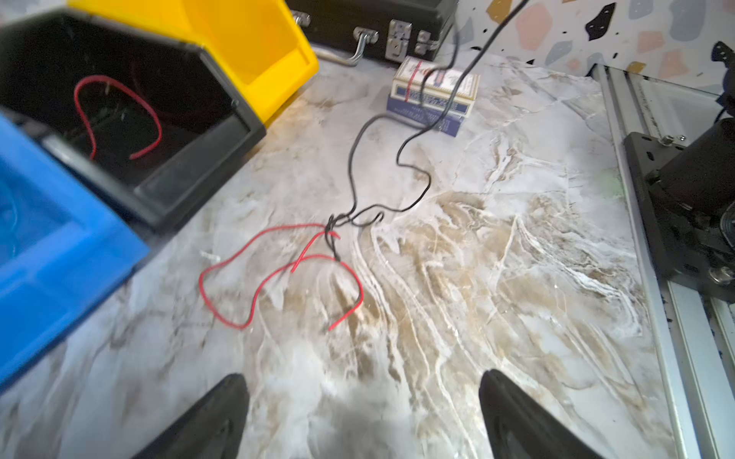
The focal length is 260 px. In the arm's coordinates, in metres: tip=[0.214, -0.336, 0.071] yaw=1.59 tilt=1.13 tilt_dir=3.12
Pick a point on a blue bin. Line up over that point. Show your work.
Blue bin: pixel (70, 249)
Spot straight below the gripper: (355, 405)
Offset right in the picture ≈ -0.133 m
Offset up in the picture ≈ 0.050 m
Picture right, in the arm's axes = (cos(yaw), sin(yaw)) = (cos(1.59), sin(1.59)) = (-0.019, 1.000)
Picture up, in the arm's axes = (-sin(yaw), cos(yaw)) = (-1.000, -0.019)
Move = offset right × picture right + offset up × picture up = -0.133 × (-0.019, 1.000) + 0.050 × (-1.000, -0.019) = (-0.047, -0.134) m
New position = tip + move = (0.214, -0.336) + (-0.047, -0.134) = (0.167, -0.470) m
Distance to move = √((-0.047)² + (-0.134)²) = 0.142 m
Lined up before moving (within 0.02 m)? 0.142 ≥ 0.02, so no
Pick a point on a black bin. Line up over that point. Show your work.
Black bin: pixel (65, 45)
Spot straight below the gripper: (355, 405)
Offset right in the picture ≈ -0.243 m
Offset up in the picture ≈ 0.228 m
Picture right, in the arm's axes = (cos(yaw), sin(yaw)) = (cos(1.59), sin(1.59)) = (-0.019, 1.000)
Picture up, in the arm's axes = (-sin(yaw), cos(yaw)) = (-1.000, -0.019)
Move = offset right × picture right + offset up × picture up = -0.243 × (-0.019, 1.000) + 0.228 × (-1.000, -0.019) = (-0.223, -0.247) m
New position = tip + move = (0.214, -0.336) + (-0.223, -0.247) = (-0.009, -0.583) m
Distance to move = √((-0.223)² + (-0.247)²) = 0.333 m
Lined up before moving (within 0.02 m)? 0.333 ≥ 0.02, so no
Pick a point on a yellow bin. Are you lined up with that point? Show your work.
Yellow bin: pixel (249, 32)
Spot straight below the gripper: (355, 405)
Offset right in the picture ≈ -0.125 m
Offset up in the picture ≈ 0.324 m
Picture right, in the arm's axes = (cos(yaw), sin(yaw)) = (cos(1.59), sin(1.59)) = (-0.019, 1.000)
Picture up, in the arm's axes = (-sin(yaw), cos(yaw)) = (-1.000, -0.019)
Move = offset right × picture right + offset up × picture up = -0.125 × (-0.019, 1.000) + 0.324 × (-1.000, -0.019) = (-0.322, -0.131) m
New position = tip + move = (0.214, -0.336) + (-0.322, -0.131) = (-0.108, -0.467) m
Distance to move = √((-0.322)² + (-0.131)²) = 0.348 m
Lined up (within 0.02 m)? 0.348 ≥ 0.02, so no
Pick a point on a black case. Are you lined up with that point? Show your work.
Black case: pixel (335, 18)
Spot straight below the gripper: (355, 405)
Offset right in the picture ≈ -0.036 m
Offset up in the picture ≈ 0.426 m
Picture right, in the arm's axes = (cos(yaw), sin(yaw)) = (cos(1.59), sin(1.59)) = (-0.019, 1.000)
Picture up, in the arm's axes = (-sin(yaw), cos(yaw)) = (-1.000, -0.019)
Move = offset right × picture right + offset up × picture up = -0.036 × (-0.019, 1.000) + 0.426 × (-1.000, -0.019) = (-0.425, -0.044) m
New position = tip + move = (0.214, -0.336) + (-0.425, -0.044) = (-0.211, -0.380) m
Distance to move = √((-0.425)² + (-0.044)²) = 0.427 m
Lined up (within 0.02 m)? 0.427 ≥ 0.02, so no
